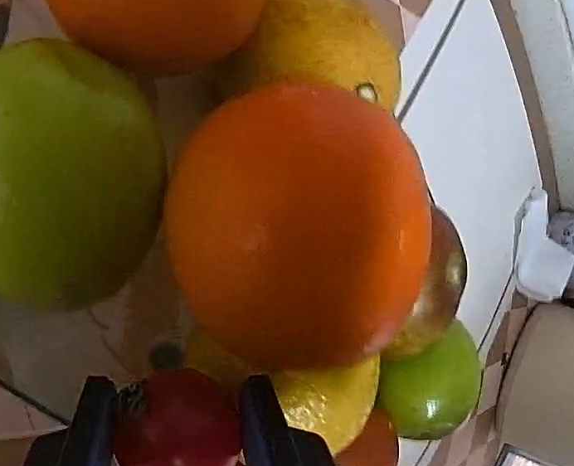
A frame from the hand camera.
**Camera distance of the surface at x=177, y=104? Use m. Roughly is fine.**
0.15 m

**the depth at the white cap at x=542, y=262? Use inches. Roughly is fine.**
17 in

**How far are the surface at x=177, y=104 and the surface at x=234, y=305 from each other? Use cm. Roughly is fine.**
9 cm

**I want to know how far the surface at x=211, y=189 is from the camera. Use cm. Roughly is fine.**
9 cm

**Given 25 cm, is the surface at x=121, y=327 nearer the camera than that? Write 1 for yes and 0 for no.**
1

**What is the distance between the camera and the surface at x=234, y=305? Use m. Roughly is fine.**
0.09 m

